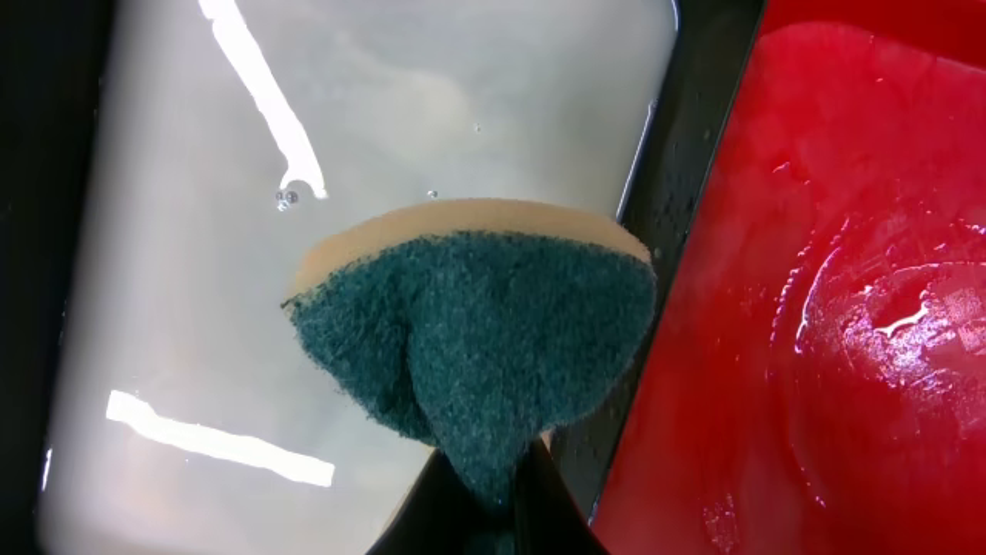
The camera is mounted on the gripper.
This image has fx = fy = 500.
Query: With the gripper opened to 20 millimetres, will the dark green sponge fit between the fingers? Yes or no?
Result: No
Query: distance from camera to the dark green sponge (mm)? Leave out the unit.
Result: 74
